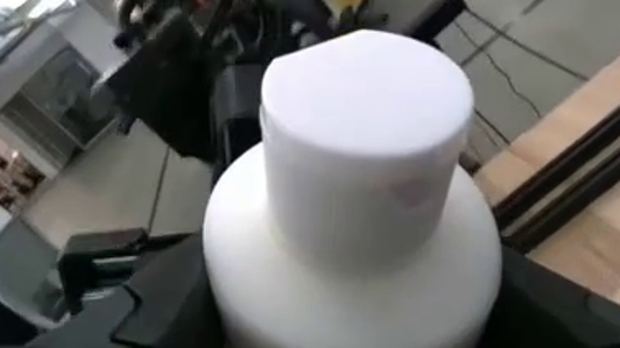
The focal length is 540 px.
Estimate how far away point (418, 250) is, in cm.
7.5
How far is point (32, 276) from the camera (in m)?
3.118
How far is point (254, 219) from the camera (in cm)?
8.2
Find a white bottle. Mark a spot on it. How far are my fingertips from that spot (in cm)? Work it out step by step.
Where the fingertips would meet: pixel (340, 244), depth ≈ 10.9 cm
White bottle: pixel (351, 240), depth ≈ 7.0 cm
Ahead = object depth - fingertip depth = 7.0 - 10.9 = -3.9 cm
Right of the fingertips ≈ -0.2 cm
Down from the fingertips ≈ -0.7 cm
Total distance = sqrt(ahead^2 + right^2 + down^2) = sqrt((-3.9)^2 + (-0.2)^2 + (-0.7)^2) = 4.0 cm
